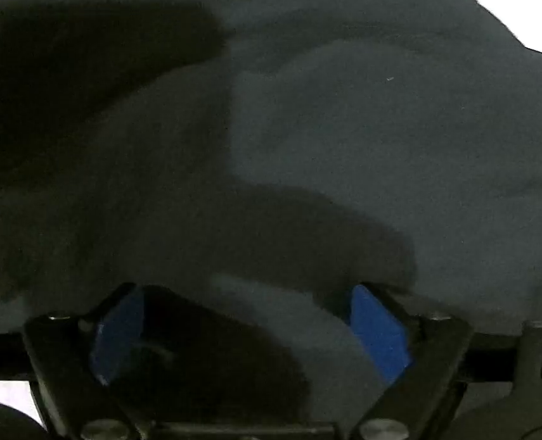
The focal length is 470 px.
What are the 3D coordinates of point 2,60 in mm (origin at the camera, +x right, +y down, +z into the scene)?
(-108, -63, 164)

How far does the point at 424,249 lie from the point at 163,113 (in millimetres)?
101

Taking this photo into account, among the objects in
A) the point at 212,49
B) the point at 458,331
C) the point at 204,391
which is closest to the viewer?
the point at 458,331

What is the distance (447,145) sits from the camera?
0.159m

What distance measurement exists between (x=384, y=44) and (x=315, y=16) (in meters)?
0.028

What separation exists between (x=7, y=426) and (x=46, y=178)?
0.116 metres

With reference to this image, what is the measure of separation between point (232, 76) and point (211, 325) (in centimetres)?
8.5

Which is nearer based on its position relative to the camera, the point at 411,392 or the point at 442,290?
the point at 411,392

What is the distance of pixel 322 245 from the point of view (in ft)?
0.490

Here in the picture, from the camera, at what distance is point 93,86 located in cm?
16.1

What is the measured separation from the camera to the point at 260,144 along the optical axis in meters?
0.158

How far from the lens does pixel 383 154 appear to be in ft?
0.518

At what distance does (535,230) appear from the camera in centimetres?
15.7

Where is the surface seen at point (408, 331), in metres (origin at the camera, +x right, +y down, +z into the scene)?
(0.029, 0.024, 0.096)

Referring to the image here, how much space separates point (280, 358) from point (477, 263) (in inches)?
2.98

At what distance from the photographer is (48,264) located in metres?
0.139

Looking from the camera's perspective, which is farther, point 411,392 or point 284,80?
point 284,80

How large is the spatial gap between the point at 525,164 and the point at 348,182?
69 mm

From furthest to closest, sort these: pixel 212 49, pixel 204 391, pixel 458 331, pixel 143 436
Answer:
pixel 212 49 → pixel 204 391 → pixel 458 331 → pixel 143 436

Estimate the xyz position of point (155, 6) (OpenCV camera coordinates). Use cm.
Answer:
(-4.4, -8.2, 16.8)

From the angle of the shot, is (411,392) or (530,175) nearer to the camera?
(411,392)

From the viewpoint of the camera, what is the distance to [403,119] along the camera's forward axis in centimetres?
15.9

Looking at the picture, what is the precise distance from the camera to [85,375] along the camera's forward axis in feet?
0.234
